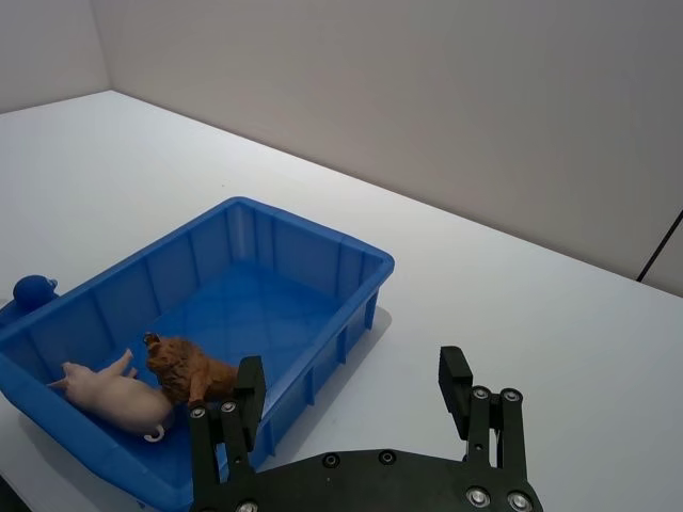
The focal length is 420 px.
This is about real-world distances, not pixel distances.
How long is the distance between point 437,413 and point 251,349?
0.526 feet

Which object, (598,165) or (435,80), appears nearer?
(598,165)

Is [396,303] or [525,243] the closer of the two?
[396,303]

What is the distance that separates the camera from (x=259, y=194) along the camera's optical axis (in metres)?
0.570

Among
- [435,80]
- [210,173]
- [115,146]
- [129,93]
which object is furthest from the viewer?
[129,93]

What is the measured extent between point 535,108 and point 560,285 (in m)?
0.196

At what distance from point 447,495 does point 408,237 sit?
0.424 metres

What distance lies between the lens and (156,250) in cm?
34.6

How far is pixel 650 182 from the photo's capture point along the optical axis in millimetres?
429

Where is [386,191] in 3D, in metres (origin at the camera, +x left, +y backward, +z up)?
(-0.068, -0.602, 0.093)

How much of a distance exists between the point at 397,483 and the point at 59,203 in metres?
0.568

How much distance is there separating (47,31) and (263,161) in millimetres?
469

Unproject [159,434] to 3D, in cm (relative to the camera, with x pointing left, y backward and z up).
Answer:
(12.2, -28.3, -12.1)

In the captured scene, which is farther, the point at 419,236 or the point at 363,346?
the point at 419,236

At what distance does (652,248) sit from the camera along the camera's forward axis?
45.7cm

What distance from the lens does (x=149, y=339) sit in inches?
11.03

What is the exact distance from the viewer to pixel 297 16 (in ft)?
1.841

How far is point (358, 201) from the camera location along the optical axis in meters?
0.574

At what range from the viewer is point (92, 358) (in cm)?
32.2

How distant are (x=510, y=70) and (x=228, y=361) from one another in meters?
0.413

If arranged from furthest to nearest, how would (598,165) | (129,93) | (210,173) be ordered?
(129,93) > (210,173) > (598,165)

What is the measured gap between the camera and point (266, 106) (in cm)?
66.5

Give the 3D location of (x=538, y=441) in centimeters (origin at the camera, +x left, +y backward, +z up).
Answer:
(-14.9, -31.2, -13.8)
